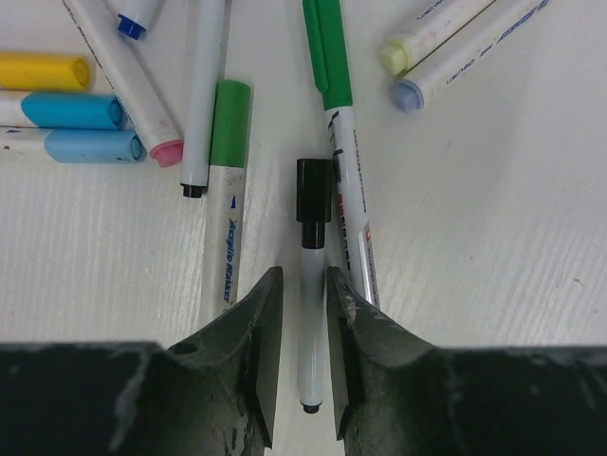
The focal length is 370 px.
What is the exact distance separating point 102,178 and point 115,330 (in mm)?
63

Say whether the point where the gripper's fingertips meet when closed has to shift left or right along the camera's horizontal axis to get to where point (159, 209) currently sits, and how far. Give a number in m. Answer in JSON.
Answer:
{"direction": "left", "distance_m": 0.056}

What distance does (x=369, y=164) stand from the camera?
143 millimetres

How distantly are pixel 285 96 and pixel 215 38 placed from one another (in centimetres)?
3.1

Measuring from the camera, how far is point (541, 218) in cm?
14.7

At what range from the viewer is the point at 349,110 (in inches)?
5.18

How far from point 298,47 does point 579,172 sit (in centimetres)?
11.9

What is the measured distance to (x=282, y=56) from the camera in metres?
0.136

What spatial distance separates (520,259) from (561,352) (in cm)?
13.1

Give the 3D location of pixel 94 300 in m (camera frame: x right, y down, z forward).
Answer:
(-0.089, 0.030, 0.151)

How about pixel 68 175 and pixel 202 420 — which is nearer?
pixel 202 420

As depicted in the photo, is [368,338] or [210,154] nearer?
[368,338]

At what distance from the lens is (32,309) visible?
0.152 metres

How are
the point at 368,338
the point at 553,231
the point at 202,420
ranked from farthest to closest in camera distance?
the point at 553,231
the point at 368,338
the point at 202,420

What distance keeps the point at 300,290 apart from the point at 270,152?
0.056 meters

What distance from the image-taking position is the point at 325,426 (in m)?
0.161

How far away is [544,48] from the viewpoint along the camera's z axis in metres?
0.136

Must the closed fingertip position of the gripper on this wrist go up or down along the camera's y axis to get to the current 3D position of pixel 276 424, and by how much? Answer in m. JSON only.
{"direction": "down", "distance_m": 0.067}

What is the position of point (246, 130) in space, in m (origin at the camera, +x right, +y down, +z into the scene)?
(-0.023, -0.036, 0.138)

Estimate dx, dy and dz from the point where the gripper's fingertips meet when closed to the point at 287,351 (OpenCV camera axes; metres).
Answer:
(-0.007, 0.032, 0.006)

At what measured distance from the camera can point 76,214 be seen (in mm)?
145

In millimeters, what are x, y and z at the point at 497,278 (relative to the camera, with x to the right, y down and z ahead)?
(77, 21, 151)

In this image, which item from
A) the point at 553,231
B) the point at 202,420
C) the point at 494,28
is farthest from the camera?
the point at 553,231

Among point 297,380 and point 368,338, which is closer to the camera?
point 368,338

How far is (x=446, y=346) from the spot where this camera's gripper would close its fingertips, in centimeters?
6.8

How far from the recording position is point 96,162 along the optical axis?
13.7 cm
